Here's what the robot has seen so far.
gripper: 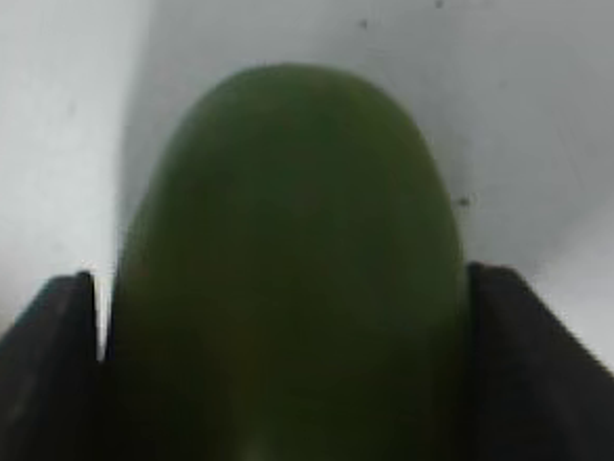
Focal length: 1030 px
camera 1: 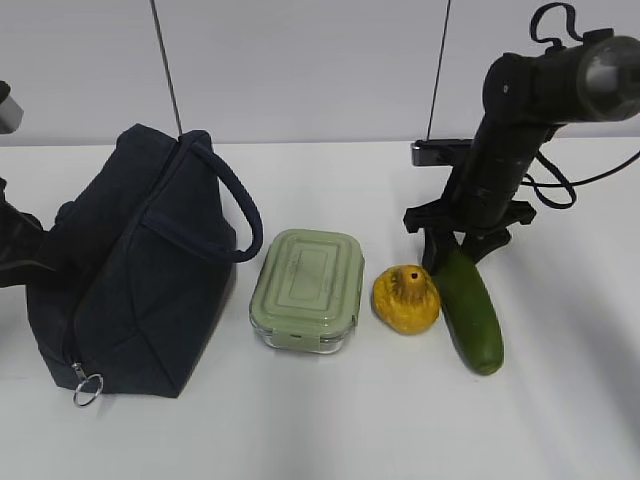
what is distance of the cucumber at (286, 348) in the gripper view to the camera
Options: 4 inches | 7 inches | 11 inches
4 inches
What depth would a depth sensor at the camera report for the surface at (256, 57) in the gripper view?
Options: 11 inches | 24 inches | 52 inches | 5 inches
5 inches
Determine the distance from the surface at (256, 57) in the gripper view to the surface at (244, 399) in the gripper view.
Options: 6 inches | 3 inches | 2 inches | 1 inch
2 inches
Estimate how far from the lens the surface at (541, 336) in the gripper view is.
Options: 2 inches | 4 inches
4 inches
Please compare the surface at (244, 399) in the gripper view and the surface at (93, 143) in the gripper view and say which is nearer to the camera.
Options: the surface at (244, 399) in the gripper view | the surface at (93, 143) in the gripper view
the surface at (244, 399) in the gripper view
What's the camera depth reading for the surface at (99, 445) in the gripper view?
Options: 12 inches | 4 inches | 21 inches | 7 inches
4 inches
